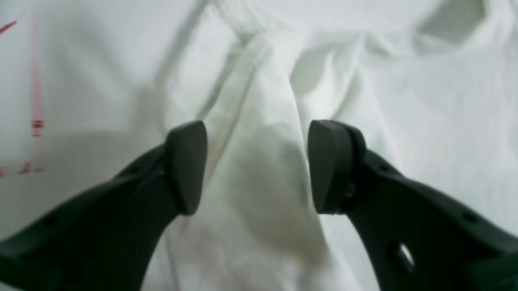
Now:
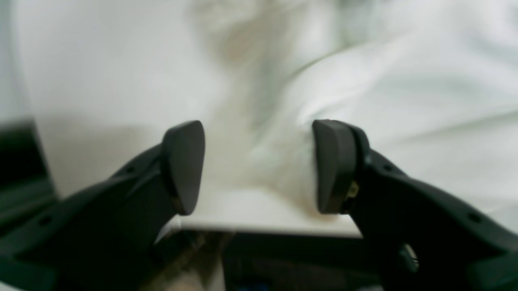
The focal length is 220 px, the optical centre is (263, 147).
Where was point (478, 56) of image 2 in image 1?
out of view
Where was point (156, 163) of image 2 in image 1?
on the gripper
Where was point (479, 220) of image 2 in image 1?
on the gripper
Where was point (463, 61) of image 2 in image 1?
out of view
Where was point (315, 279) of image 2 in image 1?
out of view
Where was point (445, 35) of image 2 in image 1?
out of view
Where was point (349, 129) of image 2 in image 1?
on the gripper
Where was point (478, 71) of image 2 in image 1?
out of view
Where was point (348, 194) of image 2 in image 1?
on the gripper
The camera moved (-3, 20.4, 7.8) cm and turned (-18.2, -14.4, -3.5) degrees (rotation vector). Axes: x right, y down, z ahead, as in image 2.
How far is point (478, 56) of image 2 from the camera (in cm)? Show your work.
Same point in image 1: out of view, so can't triangulate
Estimated depth ≈ 13.8 cm
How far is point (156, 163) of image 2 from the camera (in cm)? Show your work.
Same point in image 1: it moves with the camera, so can't triangulate
Estimated depth ≈ 8.2 cm
